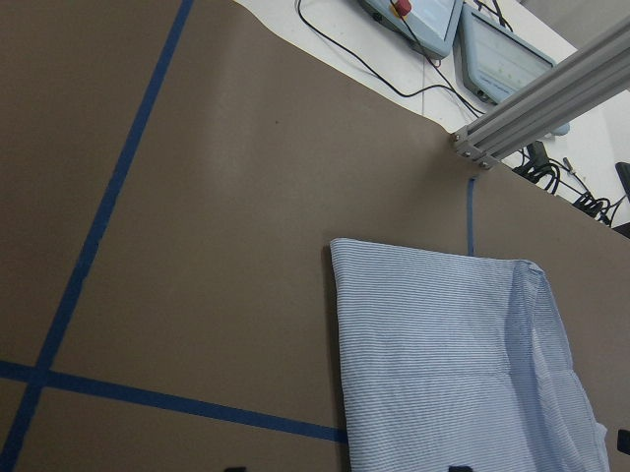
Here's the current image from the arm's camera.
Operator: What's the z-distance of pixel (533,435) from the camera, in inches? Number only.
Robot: 19.6
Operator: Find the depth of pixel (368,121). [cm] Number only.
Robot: 54.4
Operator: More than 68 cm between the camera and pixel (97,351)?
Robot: No
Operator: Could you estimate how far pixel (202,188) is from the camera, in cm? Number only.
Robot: 40.0
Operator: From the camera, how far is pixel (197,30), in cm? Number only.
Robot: 45.7
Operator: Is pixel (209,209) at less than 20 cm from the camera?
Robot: No
